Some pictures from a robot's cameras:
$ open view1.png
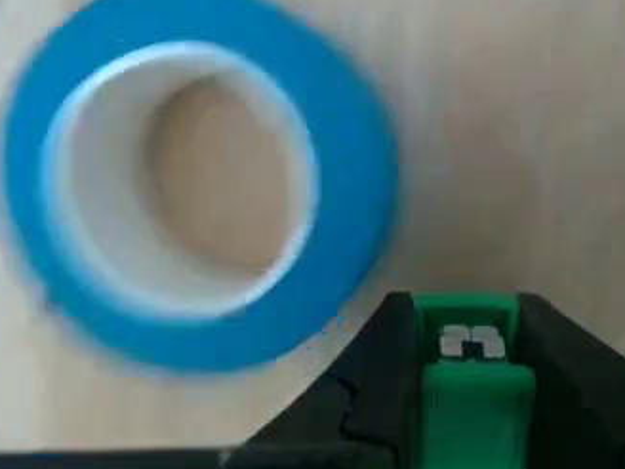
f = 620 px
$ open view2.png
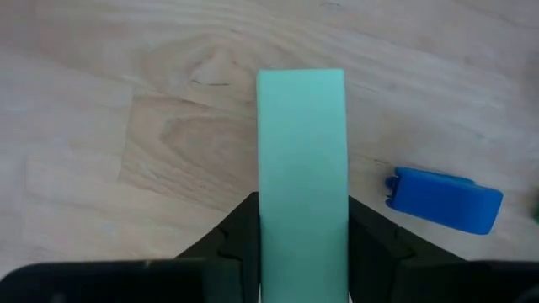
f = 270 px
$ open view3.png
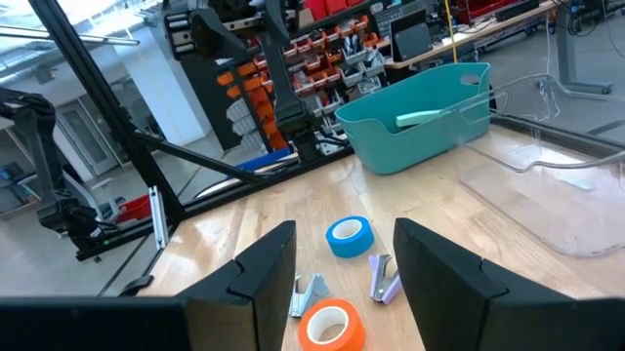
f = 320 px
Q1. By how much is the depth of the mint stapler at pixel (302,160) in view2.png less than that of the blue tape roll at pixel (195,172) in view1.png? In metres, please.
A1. 0.029 m.

